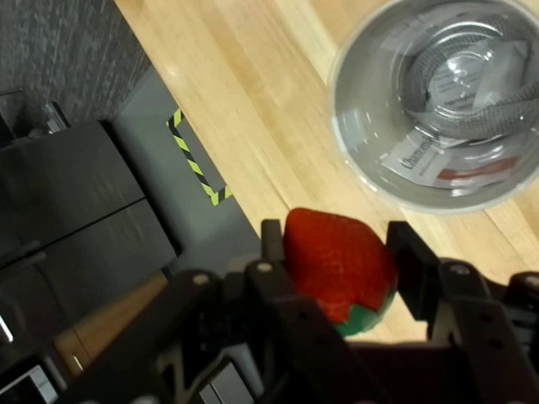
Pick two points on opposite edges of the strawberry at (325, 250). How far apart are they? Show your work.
Actual span ≈ 5.3 cm
Opposite edges: (288, 213), (385, 310)
Span in pixels = √((385 - 288)² + (310 - 213)²) = 137 px
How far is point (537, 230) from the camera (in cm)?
28.5
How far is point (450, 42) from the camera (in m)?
0.24
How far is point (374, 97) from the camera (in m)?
0.23
